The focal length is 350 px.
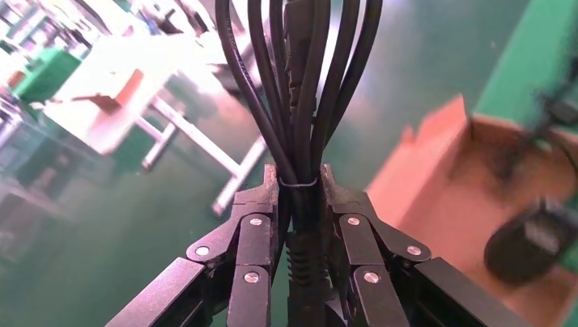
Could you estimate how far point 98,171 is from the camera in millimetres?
2290

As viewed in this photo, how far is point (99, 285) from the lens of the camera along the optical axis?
5.700 feet

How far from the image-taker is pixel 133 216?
188.8cm

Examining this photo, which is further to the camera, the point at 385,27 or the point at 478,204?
the point at 385,27

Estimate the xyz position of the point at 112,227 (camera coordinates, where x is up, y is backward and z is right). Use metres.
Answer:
(-0.358, -1.930, -0.990)

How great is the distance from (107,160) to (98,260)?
742 mm

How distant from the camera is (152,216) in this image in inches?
71.53

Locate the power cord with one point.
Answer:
(298, 73)

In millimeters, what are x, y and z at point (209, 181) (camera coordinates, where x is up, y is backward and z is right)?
(-92, -1746, -399)

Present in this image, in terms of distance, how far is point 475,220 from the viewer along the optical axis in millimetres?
417

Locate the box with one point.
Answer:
(452,195)

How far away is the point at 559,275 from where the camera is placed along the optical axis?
354mm

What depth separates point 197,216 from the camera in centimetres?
166.2

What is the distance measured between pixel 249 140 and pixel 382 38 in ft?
2.636

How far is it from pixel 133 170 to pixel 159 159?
0.212 meters

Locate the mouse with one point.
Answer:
(536, 238)

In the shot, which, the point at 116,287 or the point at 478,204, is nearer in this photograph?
the point at 478,204

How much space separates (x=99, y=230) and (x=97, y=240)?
0.067 meters

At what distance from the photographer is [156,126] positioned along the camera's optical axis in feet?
7.295
